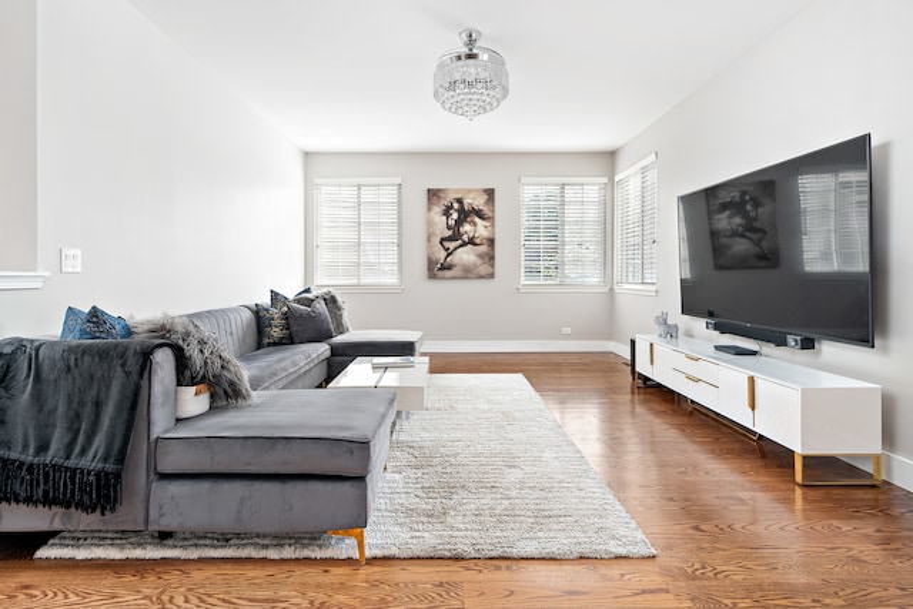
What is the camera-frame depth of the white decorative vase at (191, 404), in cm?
191.7
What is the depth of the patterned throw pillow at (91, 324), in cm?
210.9
